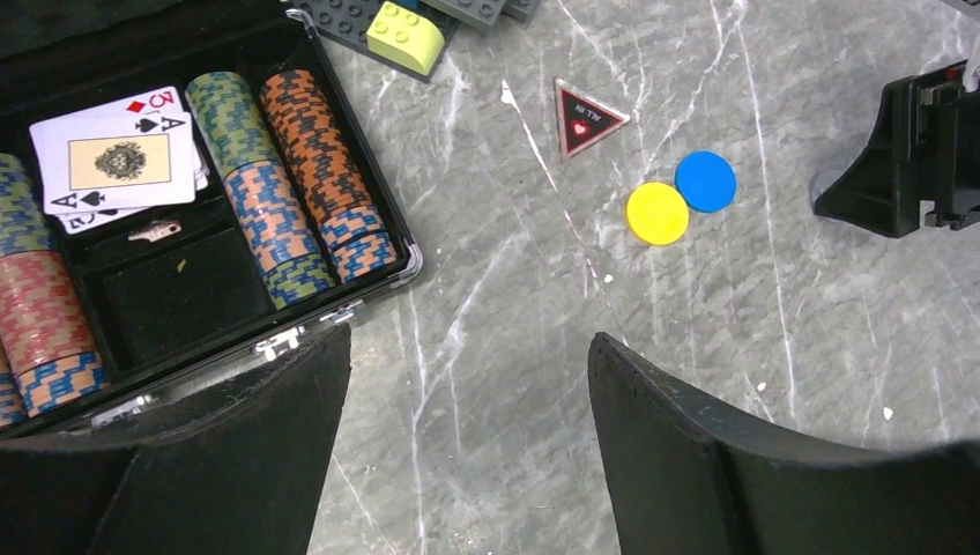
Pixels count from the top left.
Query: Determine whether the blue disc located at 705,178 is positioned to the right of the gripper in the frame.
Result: yes
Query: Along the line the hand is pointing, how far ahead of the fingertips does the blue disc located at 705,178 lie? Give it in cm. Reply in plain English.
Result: Along the tool axis, the blue disc located at 705,178 sits beyond the tool tip by 23.3 cm.
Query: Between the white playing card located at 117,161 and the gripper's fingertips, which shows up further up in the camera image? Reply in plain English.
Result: The white playing card located at 117,161 is further up in the camera image.
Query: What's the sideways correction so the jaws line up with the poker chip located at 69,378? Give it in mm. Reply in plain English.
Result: Relative to the jaws, the side-to-side position of the poker chip located at 69,378 is 232 mm to the left.
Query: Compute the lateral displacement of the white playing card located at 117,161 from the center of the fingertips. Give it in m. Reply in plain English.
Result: The side-to-side move that centers the gripper on the white playing card located at 117,161 is 0.236 m to the left.
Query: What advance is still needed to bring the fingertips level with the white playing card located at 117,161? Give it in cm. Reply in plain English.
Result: Moving straight along its axis, the tool tip reaches the level of the white playing card located at 117,161 after 17.8 cm.
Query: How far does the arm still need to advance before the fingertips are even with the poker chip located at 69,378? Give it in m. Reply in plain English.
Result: Counting only the direction the gripper points, the poker chip located at 69,378 is ahead of the jaw tips by 0.050 m.
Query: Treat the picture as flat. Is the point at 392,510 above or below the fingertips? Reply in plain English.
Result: The point at 392,510 appears below the fingertips in the picture.
